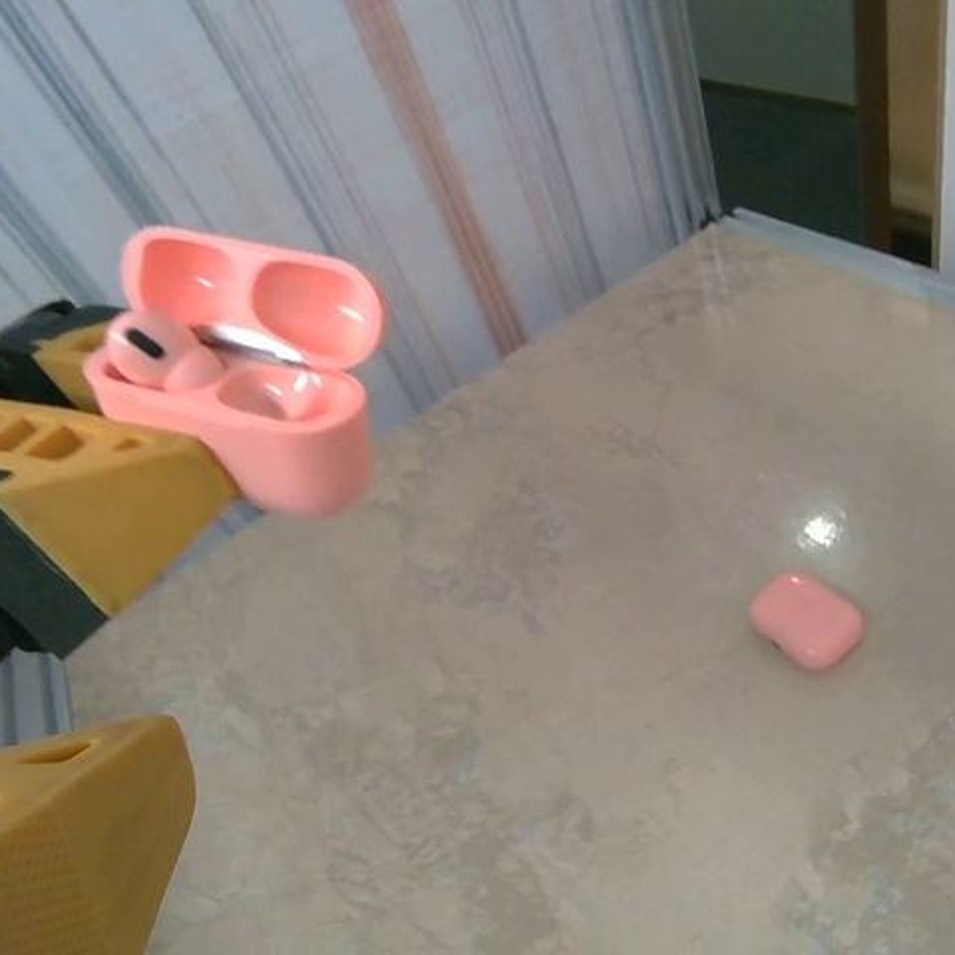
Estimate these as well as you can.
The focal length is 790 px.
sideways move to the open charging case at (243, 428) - 6.6 centimetres left
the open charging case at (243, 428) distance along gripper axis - 6.9 centimetres
